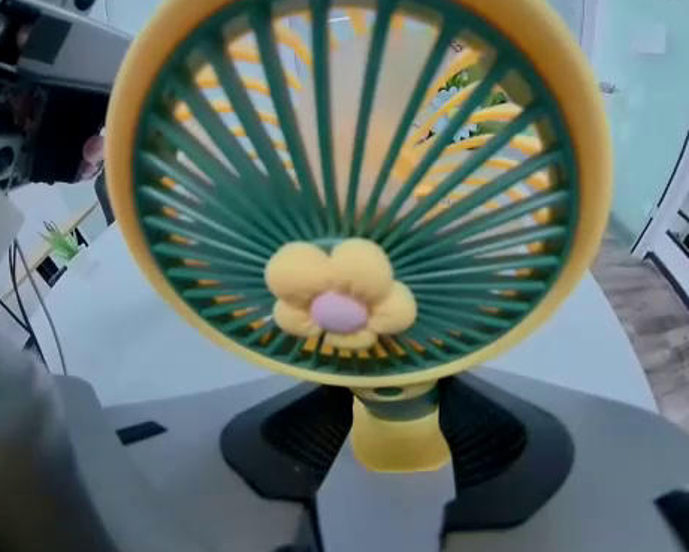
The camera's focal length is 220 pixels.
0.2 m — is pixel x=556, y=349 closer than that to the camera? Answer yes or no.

Yes

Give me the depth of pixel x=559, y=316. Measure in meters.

0.12 m

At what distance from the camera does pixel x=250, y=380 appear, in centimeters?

16 cm

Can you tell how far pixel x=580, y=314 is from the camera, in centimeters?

11 cm

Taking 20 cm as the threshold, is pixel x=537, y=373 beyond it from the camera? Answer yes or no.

No

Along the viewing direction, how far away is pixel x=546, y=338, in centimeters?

11 cm

